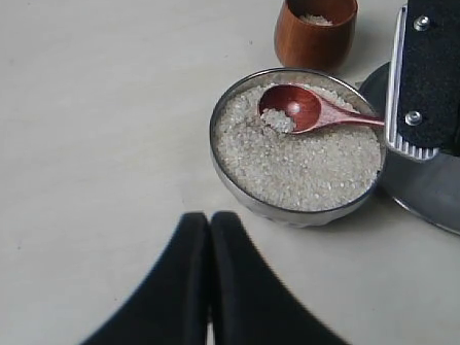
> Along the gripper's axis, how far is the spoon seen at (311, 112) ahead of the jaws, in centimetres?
Looks like 29.9 cm.
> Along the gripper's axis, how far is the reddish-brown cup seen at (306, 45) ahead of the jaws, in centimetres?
Looks like 36.0 cm.
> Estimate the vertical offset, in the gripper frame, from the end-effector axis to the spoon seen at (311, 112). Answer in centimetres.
The gripper's vertical error to the spoon seen at (311, 112), expressed in its own frame, is 7.5 cm down.
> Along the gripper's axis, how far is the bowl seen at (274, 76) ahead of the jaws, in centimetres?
Looks like 32.4 cm.
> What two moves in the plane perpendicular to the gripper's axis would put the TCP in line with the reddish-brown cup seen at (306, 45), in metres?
To line the gripper up with the reddish-brown cup seen at (306, 45) in its own frame, it should move 0.094 m to the right and 0.031 m down.
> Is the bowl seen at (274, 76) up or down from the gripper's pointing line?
In gripper coordinates, pointing straight at the bowl seen at (274, 76) requires the gripper to move down.
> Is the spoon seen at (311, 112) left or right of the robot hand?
Right, I think.
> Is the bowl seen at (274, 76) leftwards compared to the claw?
no
